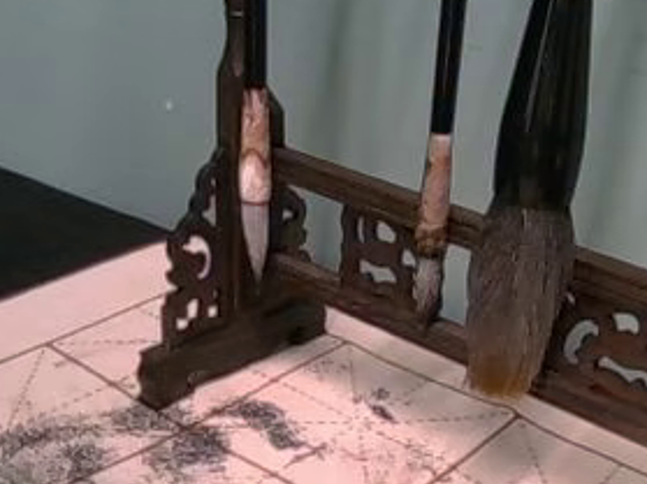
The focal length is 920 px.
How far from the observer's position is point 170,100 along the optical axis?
1.825 feet

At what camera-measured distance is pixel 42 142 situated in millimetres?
648

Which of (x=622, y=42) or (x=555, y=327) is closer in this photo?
(x=555, y=327)

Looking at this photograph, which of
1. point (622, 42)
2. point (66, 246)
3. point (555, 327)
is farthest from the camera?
point (66, 246)

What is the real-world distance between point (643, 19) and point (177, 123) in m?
0.29

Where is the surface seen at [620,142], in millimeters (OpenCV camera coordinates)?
(127, -42, 383)

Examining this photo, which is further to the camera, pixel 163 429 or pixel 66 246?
pixel 66 246

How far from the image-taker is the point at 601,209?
39.7cm

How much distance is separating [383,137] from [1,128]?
32.9cm

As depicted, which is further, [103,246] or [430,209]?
[103,246]

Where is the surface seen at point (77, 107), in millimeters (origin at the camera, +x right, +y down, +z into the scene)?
(-156, -85, 614)

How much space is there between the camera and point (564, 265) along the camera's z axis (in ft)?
0.90

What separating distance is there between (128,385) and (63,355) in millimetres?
41

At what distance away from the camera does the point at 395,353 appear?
437 millimetres

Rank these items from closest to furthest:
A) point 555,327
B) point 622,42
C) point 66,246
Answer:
point 555,327 < point 622,42 < point 66,246

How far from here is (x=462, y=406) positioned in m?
0.40

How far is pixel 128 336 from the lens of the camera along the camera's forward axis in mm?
445

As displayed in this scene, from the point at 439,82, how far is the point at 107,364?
215 mm

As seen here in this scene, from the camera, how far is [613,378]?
29.0cm

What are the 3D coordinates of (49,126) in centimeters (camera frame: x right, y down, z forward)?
(-18.0, -7.5, 63.7)

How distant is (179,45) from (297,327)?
195 mm

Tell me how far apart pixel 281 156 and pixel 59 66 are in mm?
301

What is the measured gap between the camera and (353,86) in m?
0.47
